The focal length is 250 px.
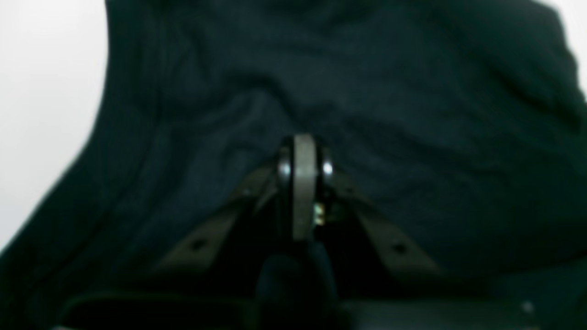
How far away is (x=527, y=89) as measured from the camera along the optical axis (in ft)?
0.606

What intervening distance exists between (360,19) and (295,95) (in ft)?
0.236

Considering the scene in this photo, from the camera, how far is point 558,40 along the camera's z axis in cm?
19.3

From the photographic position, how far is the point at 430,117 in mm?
172

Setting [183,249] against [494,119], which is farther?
[494,119]

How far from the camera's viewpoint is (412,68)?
6.97 inches

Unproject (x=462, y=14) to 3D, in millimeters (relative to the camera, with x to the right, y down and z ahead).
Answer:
(121, -113, 182)

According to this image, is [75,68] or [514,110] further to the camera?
[514,110]

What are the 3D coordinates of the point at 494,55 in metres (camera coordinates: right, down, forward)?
(0.146, -0.083, 0.183)

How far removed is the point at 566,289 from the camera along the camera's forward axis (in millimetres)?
165

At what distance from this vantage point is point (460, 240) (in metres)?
0.165

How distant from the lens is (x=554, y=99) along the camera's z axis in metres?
0.188

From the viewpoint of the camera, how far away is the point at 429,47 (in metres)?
0.179

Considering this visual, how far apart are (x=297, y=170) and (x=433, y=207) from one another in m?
0.115

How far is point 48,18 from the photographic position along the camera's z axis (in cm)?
12.9

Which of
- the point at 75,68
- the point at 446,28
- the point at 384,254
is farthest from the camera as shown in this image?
the point at 446,28

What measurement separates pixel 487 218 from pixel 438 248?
4.4 cm

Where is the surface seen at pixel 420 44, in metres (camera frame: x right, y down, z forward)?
(0.088, -0.089, 0.178)

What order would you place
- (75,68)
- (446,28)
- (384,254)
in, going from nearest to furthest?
(384,254) → (75,68) → (446,28)

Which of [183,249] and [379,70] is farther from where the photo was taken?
[379,70]

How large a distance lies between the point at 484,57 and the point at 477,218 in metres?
0.119

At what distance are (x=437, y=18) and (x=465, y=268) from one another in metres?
0.177

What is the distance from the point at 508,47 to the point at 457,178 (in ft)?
0.365
